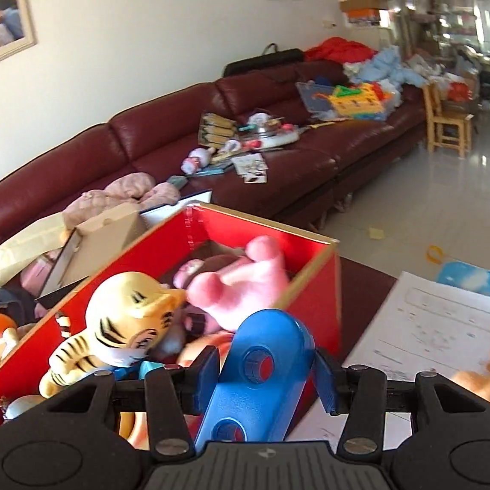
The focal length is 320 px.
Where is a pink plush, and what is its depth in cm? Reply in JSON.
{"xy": [231, 296], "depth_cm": 32.8}
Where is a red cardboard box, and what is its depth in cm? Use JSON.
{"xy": [311, 298], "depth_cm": 35.0}
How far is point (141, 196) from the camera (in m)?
1.341
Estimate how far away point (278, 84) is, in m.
1.865
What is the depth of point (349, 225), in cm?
165.7
